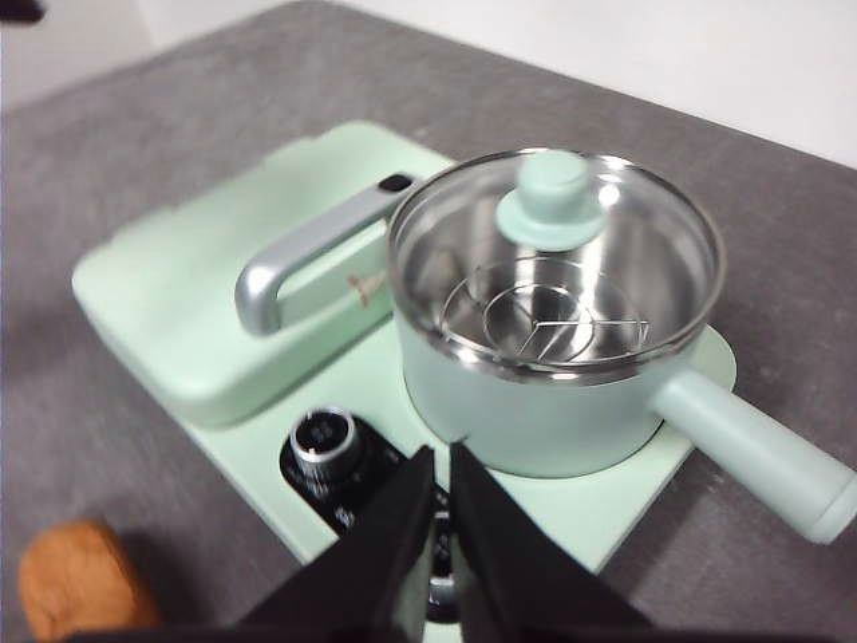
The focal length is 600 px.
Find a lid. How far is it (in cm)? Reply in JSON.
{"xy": [498, 294], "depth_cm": 34.9}
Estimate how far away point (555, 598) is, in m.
0.07
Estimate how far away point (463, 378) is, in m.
0.26
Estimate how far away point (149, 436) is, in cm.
39.9
